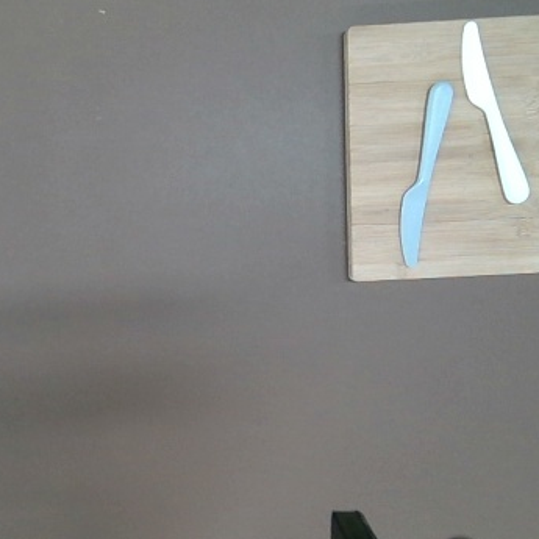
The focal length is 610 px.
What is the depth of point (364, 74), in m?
0.570
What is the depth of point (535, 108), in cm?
57.2
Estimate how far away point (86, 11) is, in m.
0.572
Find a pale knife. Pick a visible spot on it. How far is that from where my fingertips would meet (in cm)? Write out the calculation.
Where the fingertips would meet: pixel (152, 522), depth ≈ 16.4 cm
Pale knife: pixel (481, 97), depth ≈ 57.1 cm
Ahead = object depth − fingertip depth = 57.1 − 16.4 = 40.7 cm
Right of the fingertips ≈ 28.6 cm
Down from the fingertips ≈ -25.5 cm
Distance = √(ahead² + right² + down²) = √(40.7² + 28.6² + (-25.5)²) = 55.9 cm
